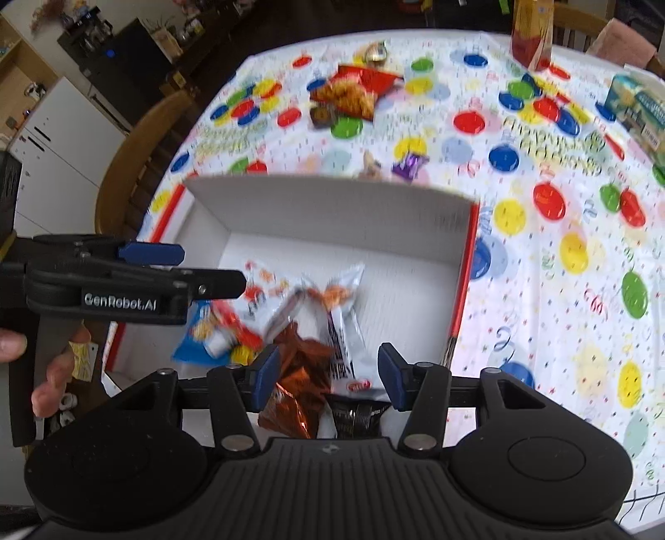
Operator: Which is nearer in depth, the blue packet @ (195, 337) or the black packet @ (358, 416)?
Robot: the black packet
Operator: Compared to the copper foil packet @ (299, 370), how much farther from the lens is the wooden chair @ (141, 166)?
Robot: 0.354 meters
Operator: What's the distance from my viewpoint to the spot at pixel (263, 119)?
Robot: 0.451 meters
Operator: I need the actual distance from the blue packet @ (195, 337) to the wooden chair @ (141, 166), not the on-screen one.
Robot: 0.529 meters
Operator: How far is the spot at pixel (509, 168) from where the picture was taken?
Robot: 0.300 meters
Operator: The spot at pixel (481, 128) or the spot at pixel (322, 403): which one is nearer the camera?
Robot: the spot at pixel (322, 403)
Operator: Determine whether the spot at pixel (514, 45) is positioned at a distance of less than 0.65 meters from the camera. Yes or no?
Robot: yes
